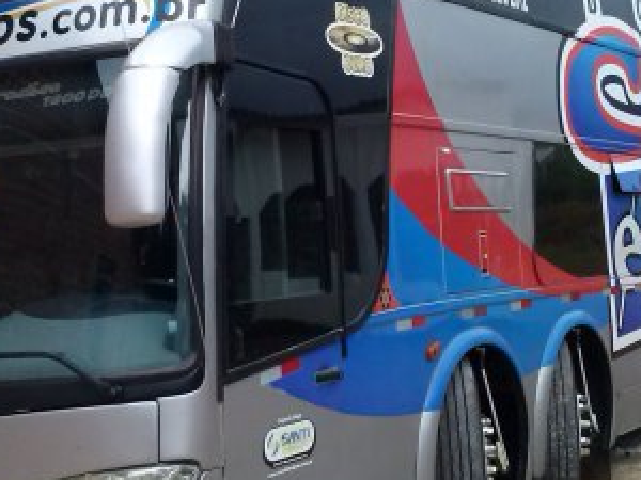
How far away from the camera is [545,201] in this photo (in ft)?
23.3

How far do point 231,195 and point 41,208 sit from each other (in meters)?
0.68

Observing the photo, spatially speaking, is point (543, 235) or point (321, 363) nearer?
point (321, 363)

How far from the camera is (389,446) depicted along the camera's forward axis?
17.6ft

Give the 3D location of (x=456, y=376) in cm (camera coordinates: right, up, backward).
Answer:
(66, -67, -610)

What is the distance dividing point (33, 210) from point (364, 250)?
1.51 metres

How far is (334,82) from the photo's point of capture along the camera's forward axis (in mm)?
5059

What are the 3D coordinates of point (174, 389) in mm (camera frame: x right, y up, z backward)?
(-494, -502, -4116)

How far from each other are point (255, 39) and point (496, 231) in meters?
2.38

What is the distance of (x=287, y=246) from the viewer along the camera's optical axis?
4.71 meters

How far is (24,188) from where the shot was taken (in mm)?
4343

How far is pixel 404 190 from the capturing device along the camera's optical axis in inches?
219

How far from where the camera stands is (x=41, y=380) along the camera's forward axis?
164 inches

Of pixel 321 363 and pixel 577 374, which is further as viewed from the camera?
pixel 577 374

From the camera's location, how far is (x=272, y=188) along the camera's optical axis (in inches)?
183

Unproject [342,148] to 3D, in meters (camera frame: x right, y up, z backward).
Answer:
(0.09, 0.38, -5.09)

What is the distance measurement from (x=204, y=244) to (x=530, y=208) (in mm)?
3174

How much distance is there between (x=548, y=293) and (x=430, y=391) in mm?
1629

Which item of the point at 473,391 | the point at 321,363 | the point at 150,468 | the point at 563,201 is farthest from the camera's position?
the point at 563,201

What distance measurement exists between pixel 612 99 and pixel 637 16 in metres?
0.95

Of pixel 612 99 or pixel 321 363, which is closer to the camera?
pixel 321 363

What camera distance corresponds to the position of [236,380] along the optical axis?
432 cm

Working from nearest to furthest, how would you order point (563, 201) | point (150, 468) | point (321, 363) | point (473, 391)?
point (150, 468)
point (321, 363)
point (473, 391)
point (563, 201)
